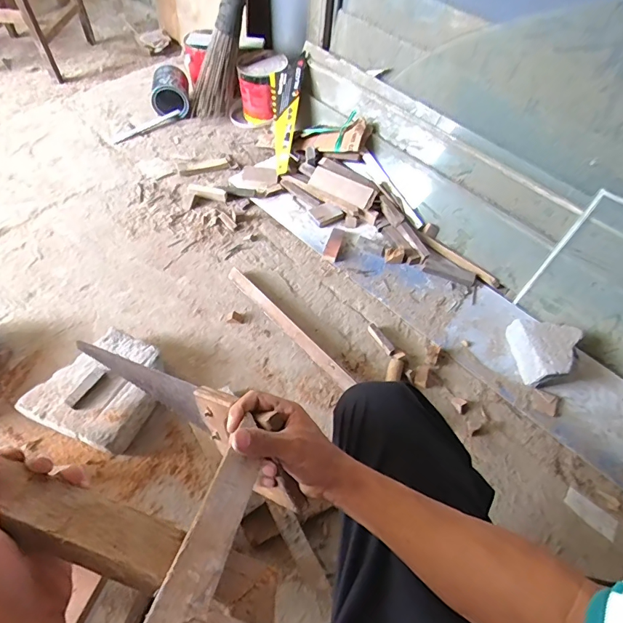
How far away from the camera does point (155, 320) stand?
3.007ft

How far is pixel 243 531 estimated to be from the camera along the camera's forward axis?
2.250 ft

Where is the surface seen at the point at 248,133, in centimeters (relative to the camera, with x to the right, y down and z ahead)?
(-19.0, -54.2, 128.4)

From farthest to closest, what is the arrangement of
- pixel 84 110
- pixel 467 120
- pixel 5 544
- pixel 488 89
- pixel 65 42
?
1. pixel 65 42
2. pixel 84 110
3. pixel 467 120
4. pixel 488 89
5. pixel 5 544

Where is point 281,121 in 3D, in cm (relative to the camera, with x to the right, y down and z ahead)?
(-8.4, -53.7, 119.3)

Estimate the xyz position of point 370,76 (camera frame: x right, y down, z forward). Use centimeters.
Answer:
(15.7, -62.4, 111.9)

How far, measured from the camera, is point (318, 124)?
4.011 feet

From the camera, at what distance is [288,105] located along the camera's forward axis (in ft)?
3.871

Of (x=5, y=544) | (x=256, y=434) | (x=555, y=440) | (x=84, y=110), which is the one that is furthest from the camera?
(x=84, y=110)

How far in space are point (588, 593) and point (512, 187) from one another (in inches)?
34.20

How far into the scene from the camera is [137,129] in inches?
51.14

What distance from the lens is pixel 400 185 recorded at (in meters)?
1.109

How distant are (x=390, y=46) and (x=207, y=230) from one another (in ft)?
2.169

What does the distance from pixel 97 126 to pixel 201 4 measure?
0.547m

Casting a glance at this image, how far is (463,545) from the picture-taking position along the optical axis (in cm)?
38.1

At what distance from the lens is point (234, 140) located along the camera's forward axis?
1.285 m

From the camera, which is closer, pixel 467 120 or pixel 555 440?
pixel 555 440

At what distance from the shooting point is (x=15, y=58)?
5.159 ft

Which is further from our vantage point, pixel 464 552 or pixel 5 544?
pixel 464 552

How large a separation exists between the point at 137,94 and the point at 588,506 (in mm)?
1621

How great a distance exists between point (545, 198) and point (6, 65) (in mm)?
1866

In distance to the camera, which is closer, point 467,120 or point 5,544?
point 5,544

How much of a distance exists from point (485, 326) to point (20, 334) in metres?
1.011
